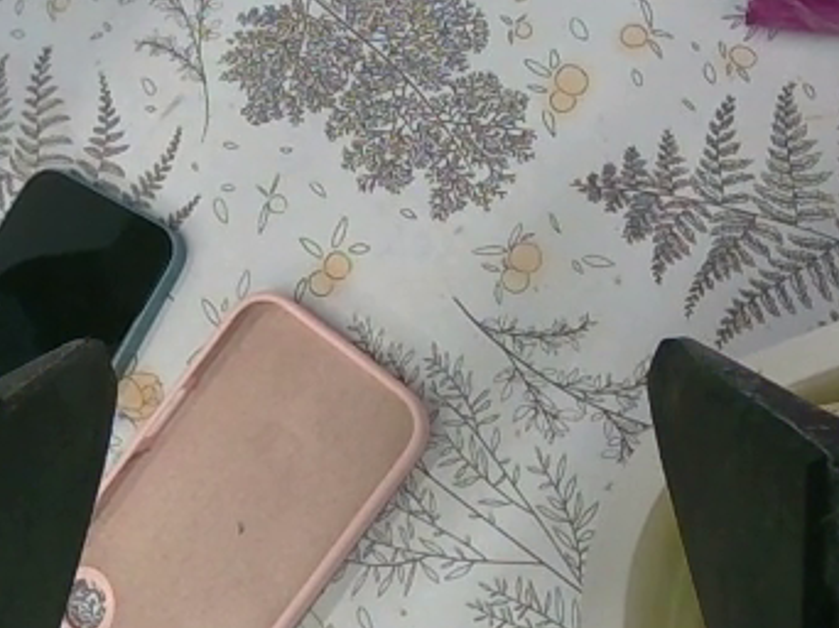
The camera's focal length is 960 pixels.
**how far forward along the gripper's axis is the phone near (77, 268) relative to the finger tips
Options: 27.2 centimeters | 12.6 centimeters**
12.6 centimeters

**Could you estimate how far the pale pink case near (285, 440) is from the fingertips of the gripper?
Options: 15.9 centimeters | 28.1 centimeters | 8.9 centimeters | 5.0 centimeters**
15.9 centimeters

**The phone near (77, 268): left or right of the hand?
Options: right | left**
left

